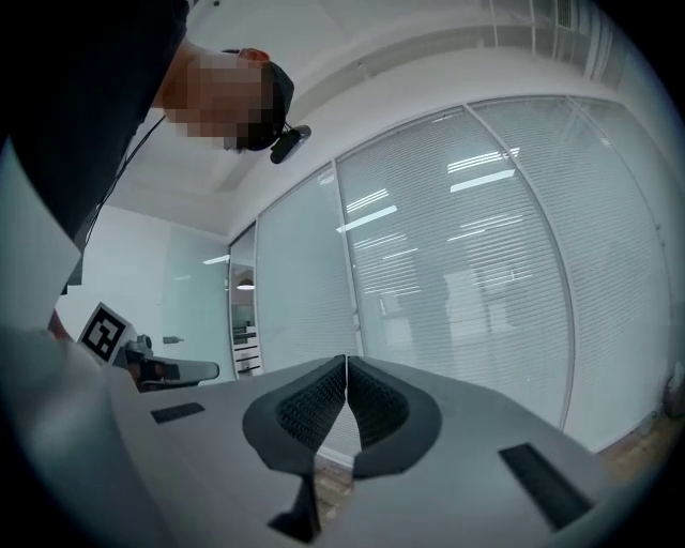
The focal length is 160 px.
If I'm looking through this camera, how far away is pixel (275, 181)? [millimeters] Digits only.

1573

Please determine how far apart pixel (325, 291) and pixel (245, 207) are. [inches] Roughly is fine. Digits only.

75

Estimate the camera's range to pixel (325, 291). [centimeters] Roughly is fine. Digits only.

102

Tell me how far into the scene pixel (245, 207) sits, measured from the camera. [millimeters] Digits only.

1943

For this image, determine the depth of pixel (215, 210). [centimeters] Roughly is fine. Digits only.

211

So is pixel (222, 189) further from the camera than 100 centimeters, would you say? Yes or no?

yes

